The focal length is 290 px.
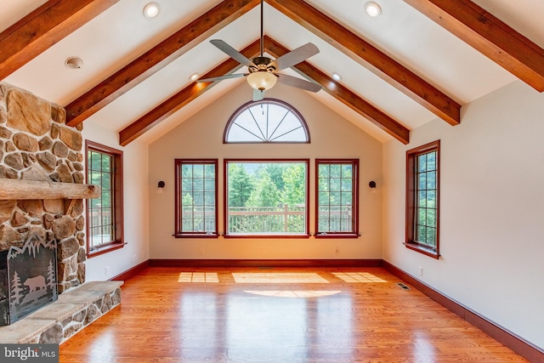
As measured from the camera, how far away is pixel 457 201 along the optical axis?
3.53 m

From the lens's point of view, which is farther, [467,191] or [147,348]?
[467,191]

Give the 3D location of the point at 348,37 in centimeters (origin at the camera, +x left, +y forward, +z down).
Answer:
(-90, 337, -170)

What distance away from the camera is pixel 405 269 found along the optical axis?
4.76 meters

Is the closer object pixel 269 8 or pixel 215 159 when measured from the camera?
pixel 269 8

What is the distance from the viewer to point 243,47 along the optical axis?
4.55 metres

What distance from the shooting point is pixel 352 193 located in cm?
575

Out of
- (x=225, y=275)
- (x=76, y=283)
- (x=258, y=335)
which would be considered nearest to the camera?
(x=258, y=335)

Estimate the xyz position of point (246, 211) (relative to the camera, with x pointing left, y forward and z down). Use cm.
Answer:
(61, 671, 70)

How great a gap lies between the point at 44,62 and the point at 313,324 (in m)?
3.86

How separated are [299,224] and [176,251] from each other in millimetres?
2759

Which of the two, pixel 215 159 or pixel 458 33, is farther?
pixel 215 159

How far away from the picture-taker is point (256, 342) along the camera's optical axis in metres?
2.85

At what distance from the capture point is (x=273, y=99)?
18.8 ft

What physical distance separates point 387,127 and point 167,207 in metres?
4.31

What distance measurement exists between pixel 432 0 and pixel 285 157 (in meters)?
3.64

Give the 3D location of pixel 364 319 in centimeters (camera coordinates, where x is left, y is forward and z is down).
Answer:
(-108, 335, 162)

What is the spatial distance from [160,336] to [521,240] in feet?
11.9

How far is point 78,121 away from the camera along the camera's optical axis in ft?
11.6

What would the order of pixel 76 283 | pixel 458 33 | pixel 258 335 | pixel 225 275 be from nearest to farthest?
pixel 458 33 → pixel 258 335 → pixel 76 283 → pixel 225 275

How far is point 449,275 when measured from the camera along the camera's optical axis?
12.0 ft

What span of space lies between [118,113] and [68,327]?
9.22 feet

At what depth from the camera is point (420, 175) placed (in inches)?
181
